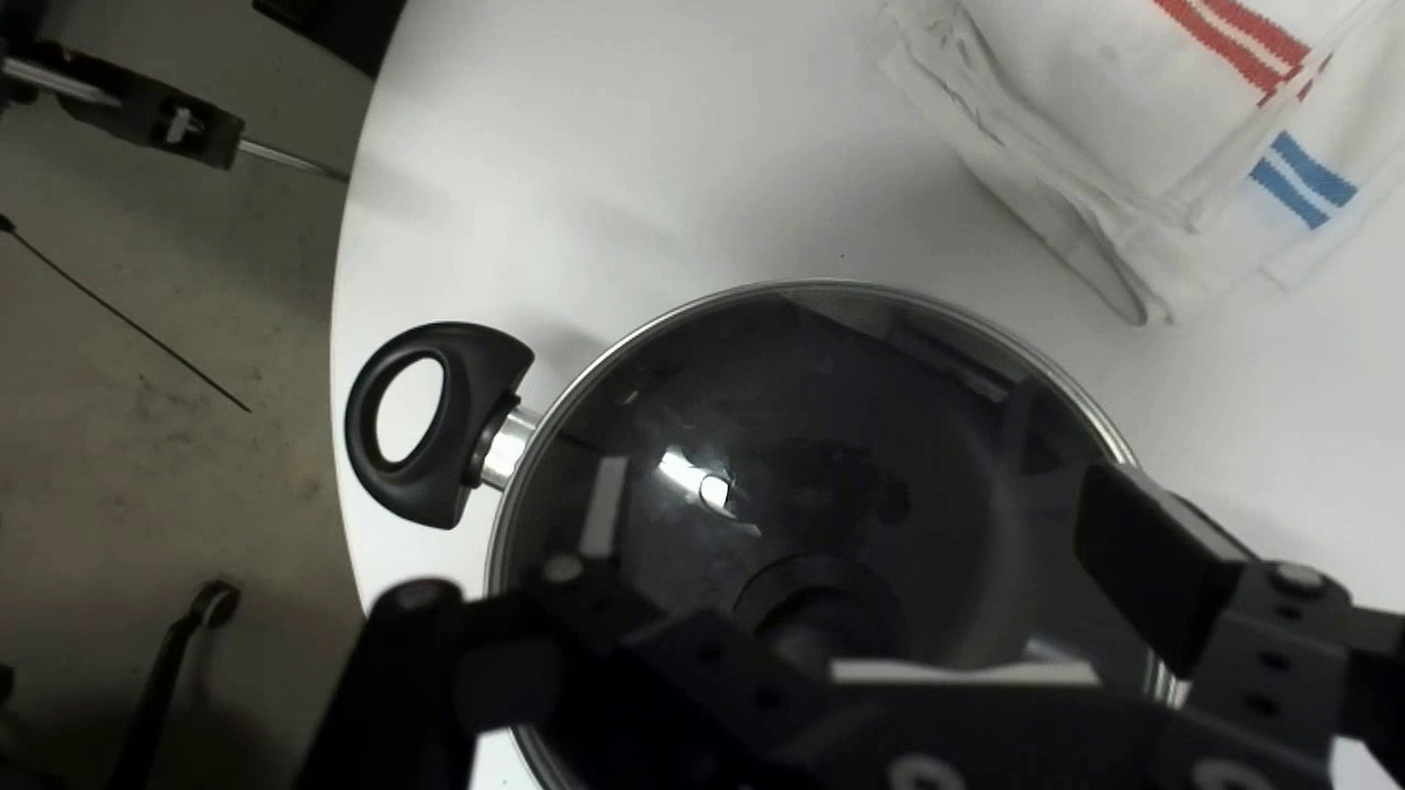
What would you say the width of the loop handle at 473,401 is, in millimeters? 54 millimeters
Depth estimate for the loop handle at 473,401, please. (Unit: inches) 12.0 inches
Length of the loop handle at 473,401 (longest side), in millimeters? 78 millimeters
